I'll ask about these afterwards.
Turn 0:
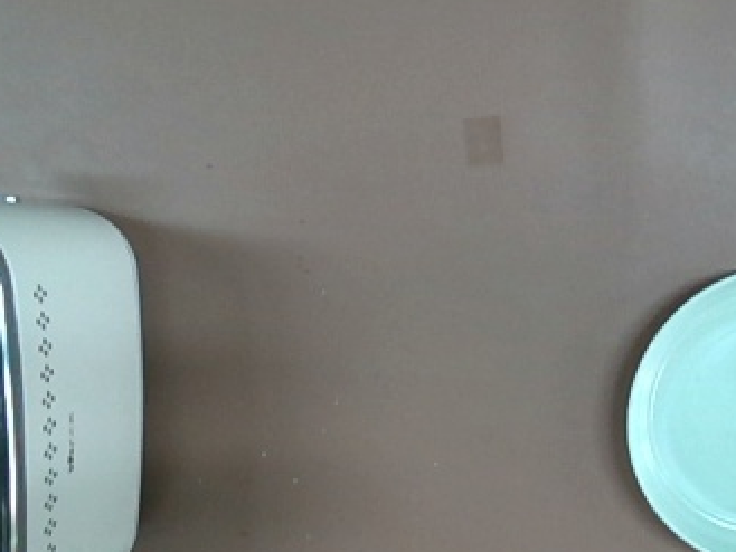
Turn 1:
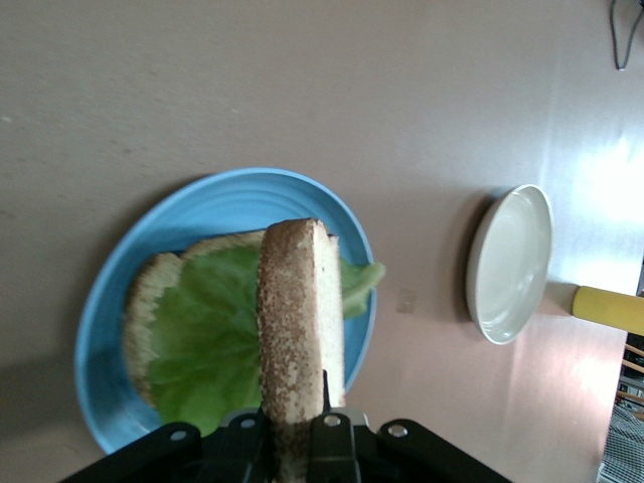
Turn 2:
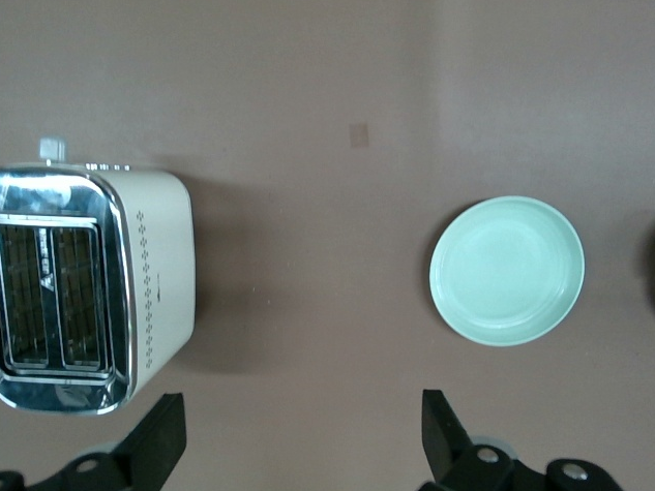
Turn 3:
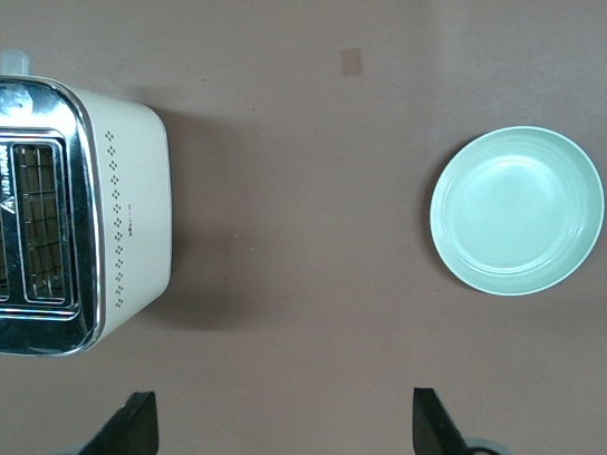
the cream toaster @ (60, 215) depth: 37.7cm
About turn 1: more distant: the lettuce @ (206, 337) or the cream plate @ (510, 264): The cream plate
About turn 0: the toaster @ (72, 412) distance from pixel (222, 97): 22.5cm
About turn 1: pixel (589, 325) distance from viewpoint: 83.5cm
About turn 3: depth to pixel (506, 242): 51.6cm
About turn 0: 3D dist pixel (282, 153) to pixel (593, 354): 24.1cm
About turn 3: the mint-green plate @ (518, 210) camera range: 50.9cm
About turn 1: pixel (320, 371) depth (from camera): 12.2cm
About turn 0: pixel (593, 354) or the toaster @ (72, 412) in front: The toaster @ (72, 412)
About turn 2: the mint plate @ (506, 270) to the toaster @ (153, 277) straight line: 43.6cm
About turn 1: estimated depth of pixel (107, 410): 19.9cm
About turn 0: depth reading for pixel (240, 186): 57.6cm
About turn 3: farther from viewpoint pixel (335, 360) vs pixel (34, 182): Pixel (335, 360)
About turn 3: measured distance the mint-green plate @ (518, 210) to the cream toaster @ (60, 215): 48.5cm
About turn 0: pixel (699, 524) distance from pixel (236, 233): 35.8cm
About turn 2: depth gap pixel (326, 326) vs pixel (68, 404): 16.3cm
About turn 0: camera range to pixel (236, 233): 57.8cm
